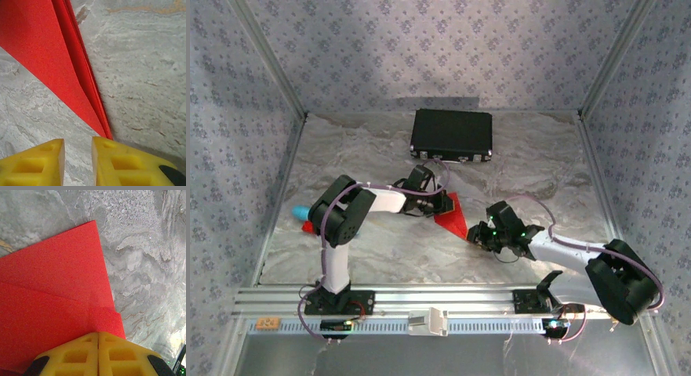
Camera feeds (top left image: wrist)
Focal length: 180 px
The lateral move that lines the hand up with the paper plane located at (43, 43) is 1 inch left.
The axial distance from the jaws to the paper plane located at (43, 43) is 2 inches.
